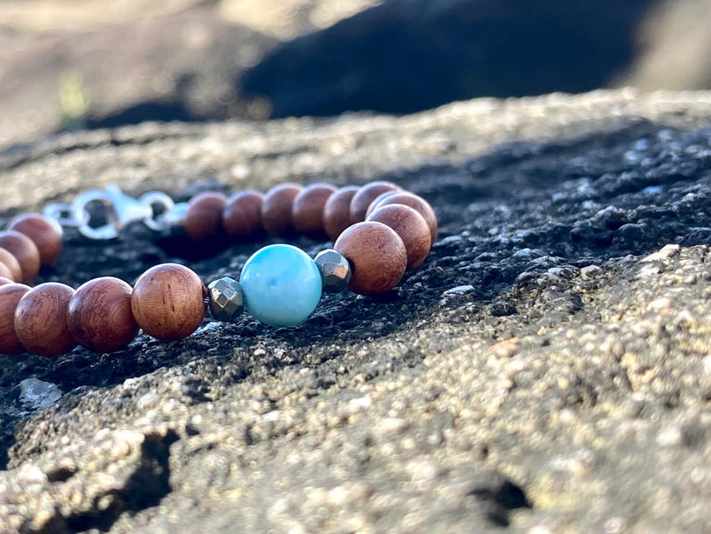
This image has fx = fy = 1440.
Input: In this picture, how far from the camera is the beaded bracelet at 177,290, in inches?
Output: The distance from the camera to the beaded bracelet at 177,290 is 6.8 inches.
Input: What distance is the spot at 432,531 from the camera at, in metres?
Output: The spot at 432,531 appears at a camera distance of 0.136 metres.
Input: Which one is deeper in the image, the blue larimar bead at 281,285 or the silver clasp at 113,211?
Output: Of the two, the silver clasp at 113,211 and the blue larimar bead at 281,285, the farther is the silver clasp.
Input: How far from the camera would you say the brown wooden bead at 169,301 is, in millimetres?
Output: The distance between the lens and the brown wooden bead at 169,301 is 173 millimetres.
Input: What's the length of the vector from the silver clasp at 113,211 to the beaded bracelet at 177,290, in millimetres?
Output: The 3D distance between the silver clasp at 113,211 and the beaded bracelet at 177,290 comes to 54 millimetres.
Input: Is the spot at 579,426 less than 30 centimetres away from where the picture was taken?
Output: Yes.
